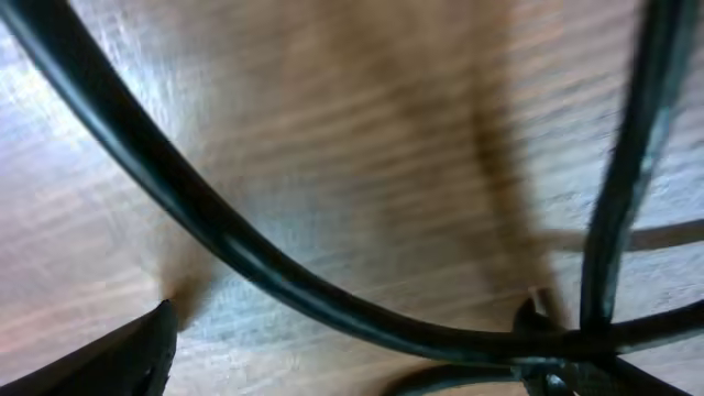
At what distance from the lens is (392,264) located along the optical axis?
0.281 feet

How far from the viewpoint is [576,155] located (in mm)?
71

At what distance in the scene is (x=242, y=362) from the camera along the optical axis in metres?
0.105

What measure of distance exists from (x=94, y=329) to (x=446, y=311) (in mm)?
97

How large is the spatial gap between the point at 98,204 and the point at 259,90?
0.046 metres

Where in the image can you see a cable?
[275,265]

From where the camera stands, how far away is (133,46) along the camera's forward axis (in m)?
0.062

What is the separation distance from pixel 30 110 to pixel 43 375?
0.160 feet

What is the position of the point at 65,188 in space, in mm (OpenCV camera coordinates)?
(-61, -2, 77)

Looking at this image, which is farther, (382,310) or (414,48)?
(382,310)

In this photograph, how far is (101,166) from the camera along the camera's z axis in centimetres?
7.4

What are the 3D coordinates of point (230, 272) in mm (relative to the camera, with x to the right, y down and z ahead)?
(-29, 18, 87)

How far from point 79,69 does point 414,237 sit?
7.1 cm

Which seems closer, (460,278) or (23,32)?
(23,32)

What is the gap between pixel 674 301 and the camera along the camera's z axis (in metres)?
0.091

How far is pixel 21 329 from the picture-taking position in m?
0.099

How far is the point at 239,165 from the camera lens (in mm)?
73
